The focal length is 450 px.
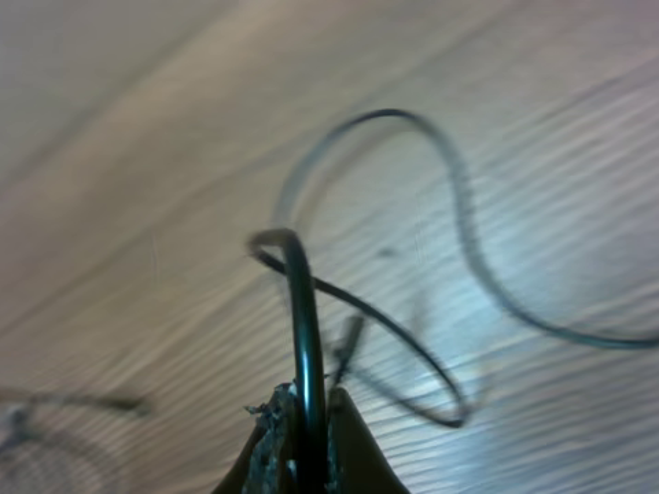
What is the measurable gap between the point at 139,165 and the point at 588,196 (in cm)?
38.1

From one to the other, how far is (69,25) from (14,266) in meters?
0.265

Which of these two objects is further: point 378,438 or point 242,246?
point 242,246

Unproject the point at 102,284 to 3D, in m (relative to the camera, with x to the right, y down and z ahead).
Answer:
(-0.219, 0.036, 0.424)

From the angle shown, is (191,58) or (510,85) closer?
(510,85)

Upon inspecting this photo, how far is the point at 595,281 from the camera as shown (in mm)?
269

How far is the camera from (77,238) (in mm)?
447

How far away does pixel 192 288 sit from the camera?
38.2 cm

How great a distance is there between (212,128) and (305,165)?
0.106 meters

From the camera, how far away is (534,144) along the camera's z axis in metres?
0.294

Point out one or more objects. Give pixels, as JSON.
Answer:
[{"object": "cord", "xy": [304, 330]}]

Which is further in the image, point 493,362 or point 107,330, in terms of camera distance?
point 107,330

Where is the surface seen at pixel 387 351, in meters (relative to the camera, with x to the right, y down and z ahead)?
(0.040, 0.073, 0.310)

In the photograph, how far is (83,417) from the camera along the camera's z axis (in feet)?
1.338

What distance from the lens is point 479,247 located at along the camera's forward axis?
0.977ft

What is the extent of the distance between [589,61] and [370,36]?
15.9cm

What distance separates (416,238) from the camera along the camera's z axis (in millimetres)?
315

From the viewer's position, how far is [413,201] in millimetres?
320
